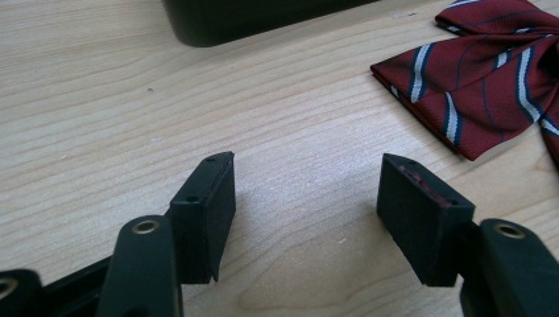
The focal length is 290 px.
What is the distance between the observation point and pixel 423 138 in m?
0.125

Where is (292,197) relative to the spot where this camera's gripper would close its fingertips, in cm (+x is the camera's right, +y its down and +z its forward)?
(-0.5, 0.7, -0.3)

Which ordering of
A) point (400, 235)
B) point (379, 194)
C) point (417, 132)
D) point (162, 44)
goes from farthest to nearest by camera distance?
1. point (162, 44)
2. point (417, 132)
3. point (379, 194)
4. point (400, 235)

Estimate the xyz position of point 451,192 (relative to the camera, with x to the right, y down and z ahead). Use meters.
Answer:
(0.042, 0.008, 0.069)

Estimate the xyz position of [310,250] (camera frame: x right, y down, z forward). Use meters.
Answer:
(0.011, 0.032, 0.101)

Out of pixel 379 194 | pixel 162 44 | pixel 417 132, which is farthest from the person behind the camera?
pixel 162 44

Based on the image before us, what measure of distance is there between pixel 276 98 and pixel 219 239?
3.11 inches

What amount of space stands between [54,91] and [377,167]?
0.155 metres

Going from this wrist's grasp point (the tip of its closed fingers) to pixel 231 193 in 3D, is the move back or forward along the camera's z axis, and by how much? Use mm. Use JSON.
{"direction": "back", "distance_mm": 24}

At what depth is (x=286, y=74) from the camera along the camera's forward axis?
14.4cm

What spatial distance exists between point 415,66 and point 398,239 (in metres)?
0.093

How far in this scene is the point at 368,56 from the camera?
151 mm

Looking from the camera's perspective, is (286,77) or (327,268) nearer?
(327,268)

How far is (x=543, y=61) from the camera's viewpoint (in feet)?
0.462

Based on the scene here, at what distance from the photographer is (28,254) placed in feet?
0.326

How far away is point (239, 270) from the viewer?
0.097 meters

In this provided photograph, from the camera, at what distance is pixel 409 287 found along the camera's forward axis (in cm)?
9.5

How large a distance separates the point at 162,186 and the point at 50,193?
0.043 metres

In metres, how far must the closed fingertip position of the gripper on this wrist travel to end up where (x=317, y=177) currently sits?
0.006

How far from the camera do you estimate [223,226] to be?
0.265 ft

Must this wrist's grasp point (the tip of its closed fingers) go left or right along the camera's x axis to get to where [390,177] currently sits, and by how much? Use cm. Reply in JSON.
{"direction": "right", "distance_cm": 2.4}

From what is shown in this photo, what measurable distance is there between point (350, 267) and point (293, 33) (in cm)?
12.5

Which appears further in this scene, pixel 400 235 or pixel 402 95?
pixel 402 95

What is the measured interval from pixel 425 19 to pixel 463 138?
0.091 meters

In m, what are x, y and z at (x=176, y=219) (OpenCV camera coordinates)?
(-0.024, 0.014, 0.066)

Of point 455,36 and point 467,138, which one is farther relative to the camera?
point 455,36

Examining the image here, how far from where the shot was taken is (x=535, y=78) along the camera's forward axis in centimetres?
13.8
